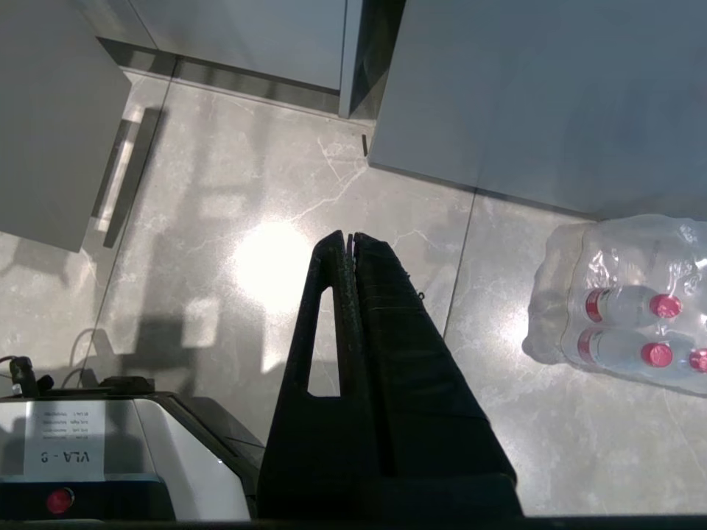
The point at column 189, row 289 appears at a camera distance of 0.811 metres.
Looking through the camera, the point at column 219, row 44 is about 0.711 metres away.
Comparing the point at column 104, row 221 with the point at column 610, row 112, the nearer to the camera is the point at column 610, row 112.
